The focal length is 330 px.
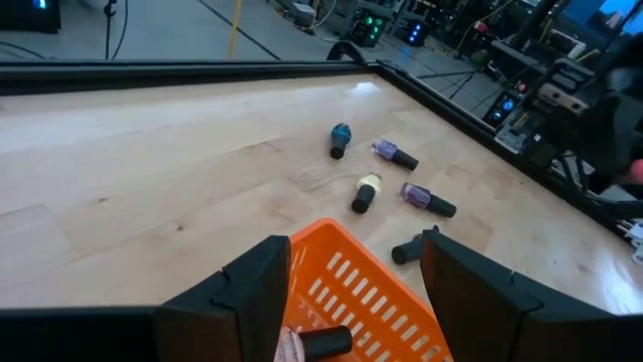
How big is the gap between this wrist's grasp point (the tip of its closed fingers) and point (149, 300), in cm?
13.0

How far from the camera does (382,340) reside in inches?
7.34

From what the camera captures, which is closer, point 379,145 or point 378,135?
point 379,145

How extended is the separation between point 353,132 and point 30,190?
0.335m

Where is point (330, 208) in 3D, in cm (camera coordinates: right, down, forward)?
(0.5, 2.2, 29.7)

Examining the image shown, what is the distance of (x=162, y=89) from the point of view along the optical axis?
33.3cm

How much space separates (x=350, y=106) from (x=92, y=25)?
2.508 meters

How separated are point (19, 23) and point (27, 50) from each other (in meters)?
0.280

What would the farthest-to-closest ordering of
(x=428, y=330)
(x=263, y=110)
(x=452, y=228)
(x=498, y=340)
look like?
(x=263, y=110) > (x=452, y=228) > (x=428, y=330) > (x=498, y=340)

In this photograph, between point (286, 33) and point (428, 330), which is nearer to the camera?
point (428, 330)

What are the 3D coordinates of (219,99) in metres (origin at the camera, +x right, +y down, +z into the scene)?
(-0.118, -0.096, 0.366)

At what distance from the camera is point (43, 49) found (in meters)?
1.769

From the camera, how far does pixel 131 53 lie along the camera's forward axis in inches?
81.41

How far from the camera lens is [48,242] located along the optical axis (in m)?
0.175

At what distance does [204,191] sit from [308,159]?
12.5 cm

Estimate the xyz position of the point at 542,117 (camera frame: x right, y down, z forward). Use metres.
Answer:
(0.227, -0.070, 0.336)

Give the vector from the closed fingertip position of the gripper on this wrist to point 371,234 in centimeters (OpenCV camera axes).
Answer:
(3.2, 2.6, 18.1)

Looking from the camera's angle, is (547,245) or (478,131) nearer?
(547,245)

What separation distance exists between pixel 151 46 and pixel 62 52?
0.549 metres

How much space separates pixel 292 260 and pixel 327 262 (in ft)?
0.079

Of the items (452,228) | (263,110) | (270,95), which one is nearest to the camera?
(452,228)

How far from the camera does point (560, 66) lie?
0.310 m

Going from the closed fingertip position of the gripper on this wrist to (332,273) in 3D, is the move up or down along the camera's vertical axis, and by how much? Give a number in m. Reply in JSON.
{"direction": "down", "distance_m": 0.035}

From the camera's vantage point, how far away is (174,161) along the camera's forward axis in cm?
26.2

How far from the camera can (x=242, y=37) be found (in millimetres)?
3142

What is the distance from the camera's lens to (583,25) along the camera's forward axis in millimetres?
990

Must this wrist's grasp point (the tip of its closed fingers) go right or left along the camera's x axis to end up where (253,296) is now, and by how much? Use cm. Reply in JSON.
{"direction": "left", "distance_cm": 2.5}
